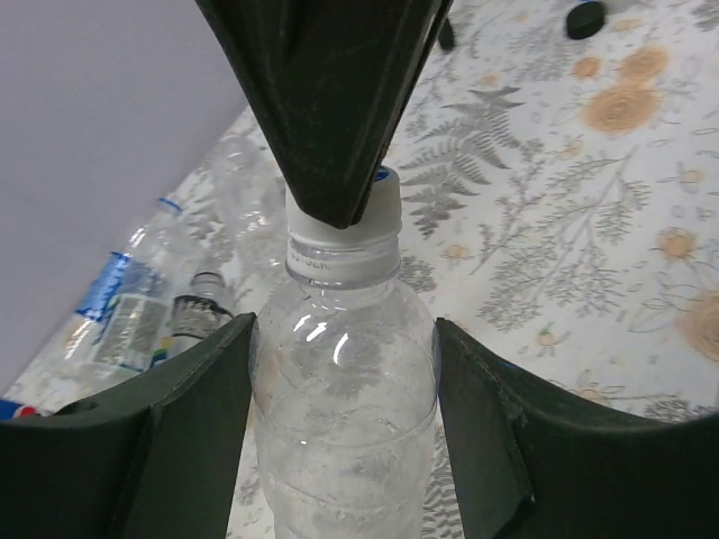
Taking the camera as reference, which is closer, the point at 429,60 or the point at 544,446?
the point at 544,446

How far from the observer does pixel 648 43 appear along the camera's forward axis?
1.064 feet

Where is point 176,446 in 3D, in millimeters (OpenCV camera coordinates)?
(-33, 32, 82)

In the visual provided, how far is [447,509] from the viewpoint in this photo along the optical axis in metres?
0.247

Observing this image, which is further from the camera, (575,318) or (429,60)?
(429,60)

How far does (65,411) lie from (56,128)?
0.572 metres

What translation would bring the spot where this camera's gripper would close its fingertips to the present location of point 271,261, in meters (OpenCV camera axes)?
(-0.076, -0.030, 0.282)

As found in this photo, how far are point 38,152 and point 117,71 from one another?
0.441 feet

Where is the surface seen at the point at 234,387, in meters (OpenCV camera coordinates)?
(-0.032, 0.031, 0.120)

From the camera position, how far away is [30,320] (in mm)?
585

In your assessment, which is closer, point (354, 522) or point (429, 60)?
point (354, 522)

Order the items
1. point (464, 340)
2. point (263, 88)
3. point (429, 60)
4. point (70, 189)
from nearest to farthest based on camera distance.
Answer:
point (263, 88) → point (464, 340) → point (429, 60) → point (70, 189)

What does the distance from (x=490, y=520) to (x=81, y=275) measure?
65.1cm

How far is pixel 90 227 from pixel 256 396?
0.561m

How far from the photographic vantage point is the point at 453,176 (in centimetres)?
36.1

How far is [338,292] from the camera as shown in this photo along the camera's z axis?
117 millimetres

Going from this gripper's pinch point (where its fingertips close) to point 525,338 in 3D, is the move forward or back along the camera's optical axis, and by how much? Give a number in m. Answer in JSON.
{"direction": "forward", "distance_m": 0.121}

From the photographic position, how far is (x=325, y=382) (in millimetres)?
118

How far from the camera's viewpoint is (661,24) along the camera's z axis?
0.326 meters

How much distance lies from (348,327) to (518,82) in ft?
1.123

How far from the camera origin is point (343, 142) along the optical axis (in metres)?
0.090

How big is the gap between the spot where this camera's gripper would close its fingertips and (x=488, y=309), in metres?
0.170

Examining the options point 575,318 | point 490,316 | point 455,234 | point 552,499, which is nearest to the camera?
point 552,499

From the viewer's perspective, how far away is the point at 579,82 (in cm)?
34.0

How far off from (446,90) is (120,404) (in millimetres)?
416

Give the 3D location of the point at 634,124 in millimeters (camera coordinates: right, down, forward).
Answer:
(195, -103, 299)

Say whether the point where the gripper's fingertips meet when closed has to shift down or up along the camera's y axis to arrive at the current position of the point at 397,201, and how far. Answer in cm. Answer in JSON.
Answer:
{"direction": "up", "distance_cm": 3.7}
